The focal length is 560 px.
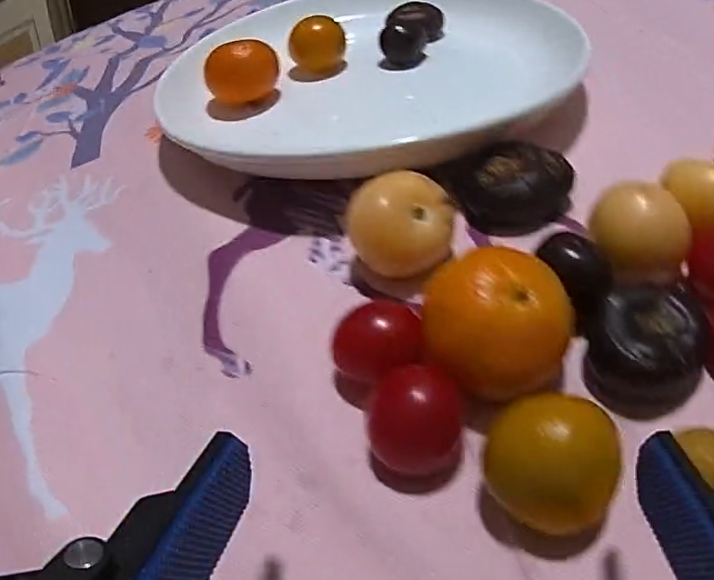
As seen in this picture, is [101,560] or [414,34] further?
[414,34]

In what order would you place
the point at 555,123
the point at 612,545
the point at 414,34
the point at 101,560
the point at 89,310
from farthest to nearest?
1. the point at 414,34
2. the point at 555,123
3. the point at 89,310
4. the point at 612,545
5. the point at 101,560

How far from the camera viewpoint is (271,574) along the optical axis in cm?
14.5

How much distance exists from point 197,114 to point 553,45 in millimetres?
221

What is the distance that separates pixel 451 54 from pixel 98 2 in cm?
121.0

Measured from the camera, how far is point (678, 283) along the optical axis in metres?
0.185

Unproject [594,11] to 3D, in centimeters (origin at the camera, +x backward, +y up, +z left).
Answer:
(-40.1, 23.9, -19.3)

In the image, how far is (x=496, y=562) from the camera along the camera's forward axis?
0.137 m

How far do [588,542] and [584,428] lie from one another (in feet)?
0.123

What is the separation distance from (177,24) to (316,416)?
50.5cm

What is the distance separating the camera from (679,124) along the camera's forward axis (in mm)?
266

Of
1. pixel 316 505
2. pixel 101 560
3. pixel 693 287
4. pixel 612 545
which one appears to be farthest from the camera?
pixel 693 287

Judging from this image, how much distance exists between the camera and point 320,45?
32.6 centimetres

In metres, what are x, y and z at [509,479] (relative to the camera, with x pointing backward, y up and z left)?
(-0.128, -0.047, -0.036)

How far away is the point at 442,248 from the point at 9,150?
1.237ft

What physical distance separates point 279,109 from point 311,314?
0.160 metres

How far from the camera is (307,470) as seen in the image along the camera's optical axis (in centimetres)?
16.7

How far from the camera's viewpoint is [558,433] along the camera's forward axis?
12.6cm

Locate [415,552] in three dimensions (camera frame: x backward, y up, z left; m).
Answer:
(-0.143, -0.073, -0.014)

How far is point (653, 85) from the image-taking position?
0.301 m

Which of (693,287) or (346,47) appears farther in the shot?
(346,47)

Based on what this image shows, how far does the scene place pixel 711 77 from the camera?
0.986 ft

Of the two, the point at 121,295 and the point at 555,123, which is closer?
the point at 121,295
